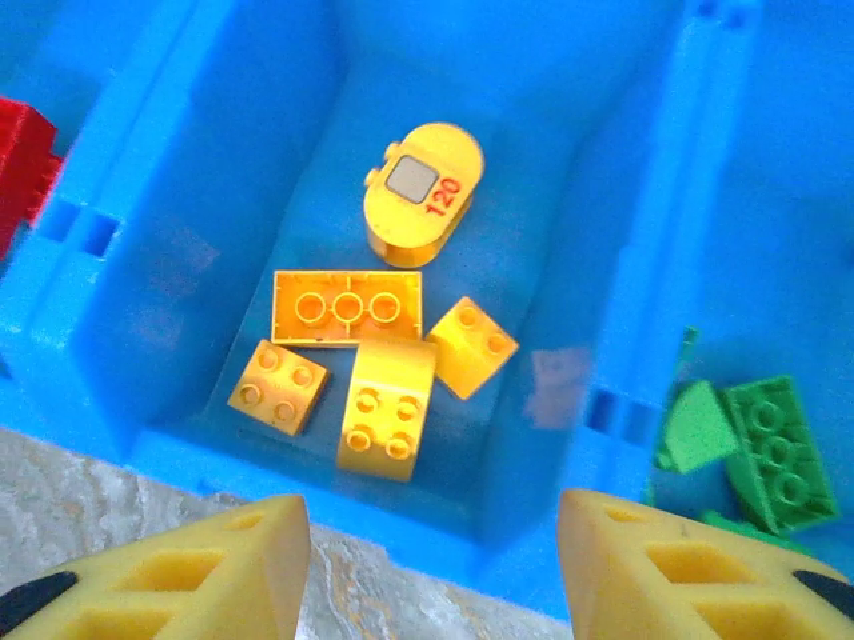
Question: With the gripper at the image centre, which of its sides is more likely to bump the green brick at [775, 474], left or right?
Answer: right

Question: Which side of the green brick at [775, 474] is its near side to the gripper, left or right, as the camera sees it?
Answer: left

